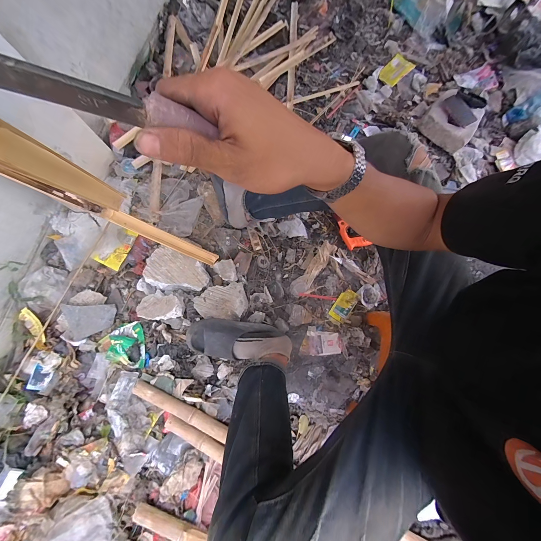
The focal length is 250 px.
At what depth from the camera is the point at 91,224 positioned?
0.859m

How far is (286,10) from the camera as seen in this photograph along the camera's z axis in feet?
3.609

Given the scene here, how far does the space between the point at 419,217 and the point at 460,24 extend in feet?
4.471

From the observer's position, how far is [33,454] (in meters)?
0.706

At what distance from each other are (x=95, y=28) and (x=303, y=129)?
43.64 inches

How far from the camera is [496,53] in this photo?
1.003 metres

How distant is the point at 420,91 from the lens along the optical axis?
102.0cm

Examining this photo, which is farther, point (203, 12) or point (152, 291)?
point (203, 12)

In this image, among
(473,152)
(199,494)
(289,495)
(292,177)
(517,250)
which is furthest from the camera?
(473,152)

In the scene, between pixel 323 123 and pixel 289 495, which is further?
pixel 323 123

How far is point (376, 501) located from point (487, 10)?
5.802ft

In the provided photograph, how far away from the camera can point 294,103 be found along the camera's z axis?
3.155ft

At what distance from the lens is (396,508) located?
35.5cm

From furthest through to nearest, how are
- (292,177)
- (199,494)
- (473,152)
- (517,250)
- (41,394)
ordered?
(473,152)
(41,394)
(199,494)
(517,250)
(292,177)

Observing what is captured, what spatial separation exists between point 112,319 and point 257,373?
57.3cm

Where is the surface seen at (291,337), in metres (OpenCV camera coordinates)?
(0.067, 0.214, 0.782)

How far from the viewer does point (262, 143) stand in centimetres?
17.1

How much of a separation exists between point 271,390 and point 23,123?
0.933m

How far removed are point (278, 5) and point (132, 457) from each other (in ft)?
5.923

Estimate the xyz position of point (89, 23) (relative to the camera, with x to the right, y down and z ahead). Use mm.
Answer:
(-581, -794, 794)

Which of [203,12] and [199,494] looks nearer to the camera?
[199,494]

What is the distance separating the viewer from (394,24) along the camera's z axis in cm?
106.3

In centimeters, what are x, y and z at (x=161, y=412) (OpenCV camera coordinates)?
(-33.9, 44.1, 76.5)
